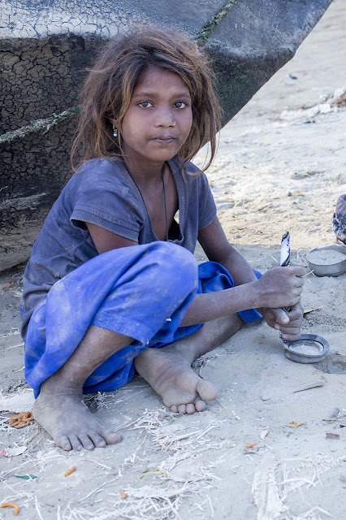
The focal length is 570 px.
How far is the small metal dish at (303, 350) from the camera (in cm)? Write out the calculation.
Edges: (284, 348), (329, 348)
Real size ≈ 17.0 cm
Size in the image = 329 - 284 = 45 px
Distance from the camera = focal length × real size / size in the image = 570 × 17.0 / 45 = 215.3 cm
